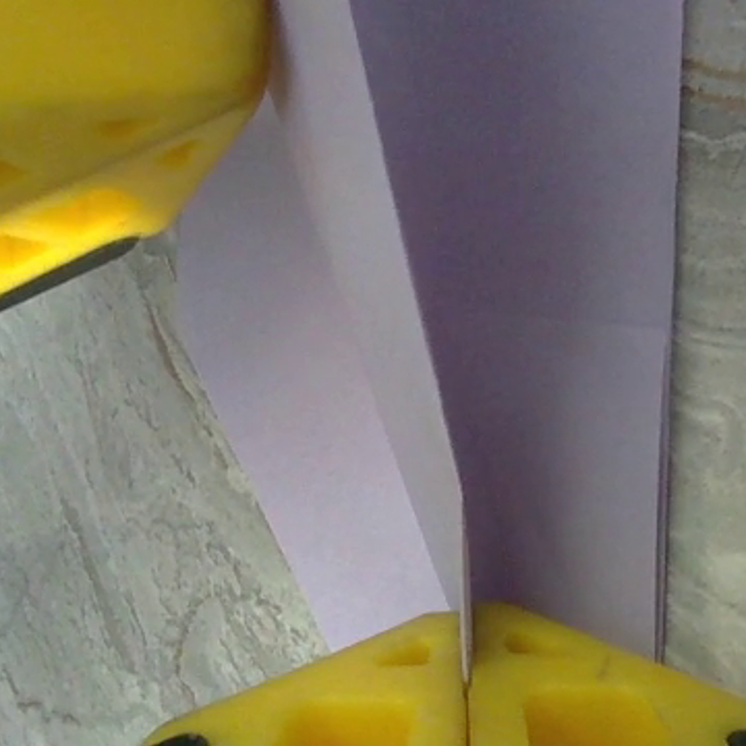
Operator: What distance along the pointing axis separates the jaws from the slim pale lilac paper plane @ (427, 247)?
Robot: approximately 3.4 centimeters
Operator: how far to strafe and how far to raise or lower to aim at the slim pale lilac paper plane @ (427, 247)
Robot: left by 0.5 centimeters / up by 3.7 centimeters
